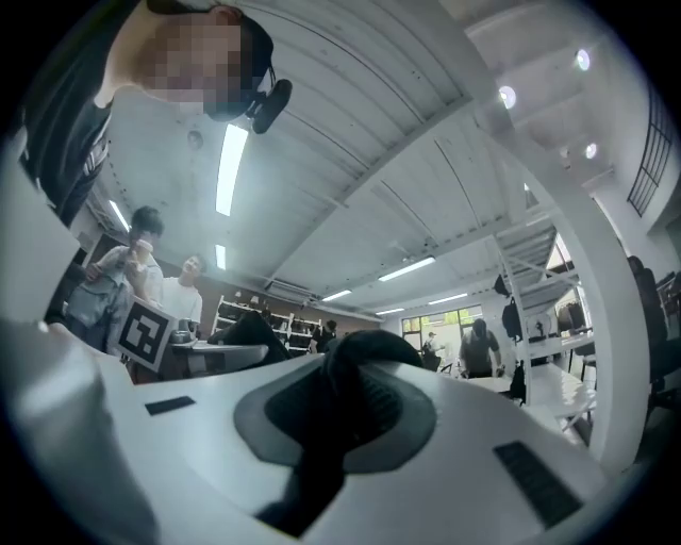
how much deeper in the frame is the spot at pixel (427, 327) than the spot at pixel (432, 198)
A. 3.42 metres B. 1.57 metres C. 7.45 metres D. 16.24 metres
A
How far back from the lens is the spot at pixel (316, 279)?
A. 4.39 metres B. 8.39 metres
A
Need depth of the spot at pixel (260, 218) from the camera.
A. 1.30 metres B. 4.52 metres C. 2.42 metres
C
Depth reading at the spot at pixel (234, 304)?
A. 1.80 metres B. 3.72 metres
B
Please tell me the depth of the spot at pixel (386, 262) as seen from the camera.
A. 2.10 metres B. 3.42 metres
B
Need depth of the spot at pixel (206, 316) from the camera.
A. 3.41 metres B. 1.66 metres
A
